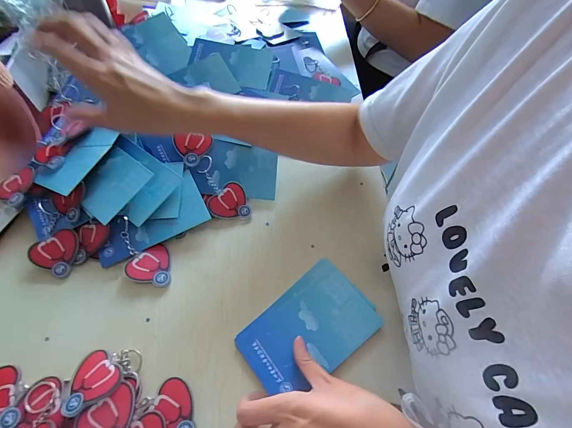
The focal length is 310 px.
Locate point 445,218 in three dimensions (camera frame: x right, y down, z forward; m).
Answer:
(0.121, 0.004, 0.235)

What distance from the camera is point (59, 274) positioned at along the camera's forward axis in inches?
13.91

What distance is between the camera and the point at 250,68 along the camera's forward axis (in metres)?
0.531

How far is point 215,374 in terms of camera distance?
0.307 m

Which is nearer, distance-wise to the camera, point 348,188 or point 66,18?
point 66,18

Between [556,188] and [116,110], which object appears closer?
[556,188]

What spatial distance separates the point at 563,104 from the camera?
0.168 meters

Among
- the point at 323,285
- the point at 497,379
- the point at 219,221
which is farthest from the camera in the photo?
the point at 219,221

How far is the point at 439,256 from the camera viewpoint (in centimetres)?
24.1

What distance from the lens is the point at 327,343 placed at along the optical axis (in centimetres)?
32.4

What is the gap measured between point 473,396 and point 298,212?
0.267m

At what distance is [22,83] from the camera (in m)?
0.479

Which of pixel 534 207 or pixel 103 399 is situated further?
pixel 103 399

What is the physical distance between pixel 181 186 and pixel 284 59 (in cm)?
32.0

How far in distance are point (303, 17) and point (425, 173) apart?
0.682m

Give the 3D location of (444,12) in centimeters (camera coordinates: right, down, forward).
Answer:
(30.7, -39.1, 60.2)

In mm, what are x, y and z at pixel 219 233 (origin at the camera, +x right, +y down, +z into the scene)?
(-85, 25, 393)

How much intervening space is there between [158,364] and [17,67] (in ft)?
1.596

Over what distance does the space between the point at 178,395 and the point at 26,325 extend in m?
0.182

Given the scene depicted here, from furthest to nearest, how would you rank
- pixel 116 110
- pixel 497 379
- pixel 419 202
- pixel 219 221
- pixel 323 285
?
pixel 219 221
pixel 323 285
pixel 116 110
pixel 419 202
pixel 497 379

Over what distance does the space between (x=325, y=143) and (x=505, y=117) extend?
0.702ft

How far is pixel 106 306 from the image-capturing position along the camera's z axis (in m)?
0.340

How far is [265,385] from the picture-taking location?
30.2 centimetres
